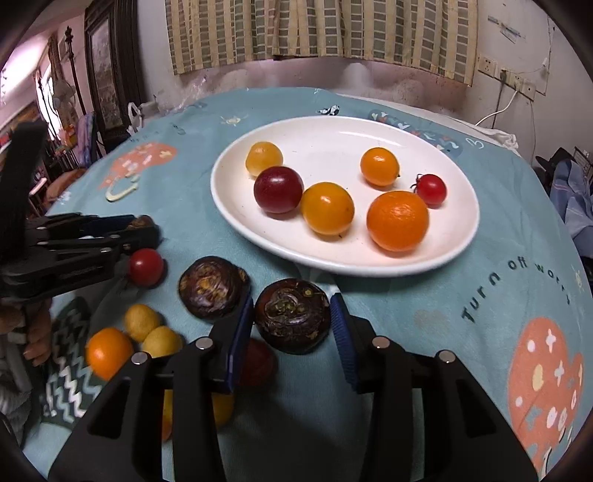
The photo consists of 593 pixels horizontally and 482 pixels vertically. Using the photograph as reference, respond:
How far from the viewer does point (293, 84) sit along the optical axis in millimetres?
903

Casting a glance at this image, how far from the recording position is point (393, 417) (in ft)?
0.140

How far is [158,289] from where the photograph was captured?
0.152m

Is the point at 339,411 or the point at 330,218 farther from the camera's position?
the point at 330,218

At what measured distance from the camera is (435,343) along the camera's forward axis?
0.111 m

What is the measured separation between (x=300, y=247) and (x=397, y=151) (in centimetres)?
19.7

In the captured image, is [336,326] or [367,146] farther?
[367,146]

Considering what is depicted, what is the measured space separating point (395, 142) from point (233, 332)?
0.288m

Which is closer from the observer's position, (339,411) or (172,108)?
(339,411)

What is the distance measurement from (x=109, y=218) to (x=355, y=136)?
1.012 feet

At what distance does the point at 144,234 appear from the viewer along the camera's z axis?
0.162m

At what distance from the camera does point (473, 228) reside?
0.131 m

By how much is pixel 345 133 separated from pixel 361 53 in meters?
0.741

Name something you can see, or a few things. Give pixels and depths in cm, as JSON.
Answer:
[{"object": "white oval plate", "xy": [456, 237], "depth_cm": 13.8}, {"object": "small red tomato", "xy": [431, 190], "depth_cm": 17.8}, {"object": "dark red fruit", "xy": [278, 189], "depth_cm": 16.7}]

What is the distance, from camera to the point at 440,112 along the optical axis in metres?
0.738

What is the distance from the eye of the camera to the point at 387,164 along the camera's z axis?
189 mm

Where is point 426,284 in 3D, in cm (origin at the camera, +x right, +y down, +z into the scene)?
(9.5, 3.0, 14.1)

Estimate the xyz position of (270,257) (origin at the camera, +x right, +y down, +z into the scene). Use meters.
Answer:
(-0.017, 0.011, 0.168)
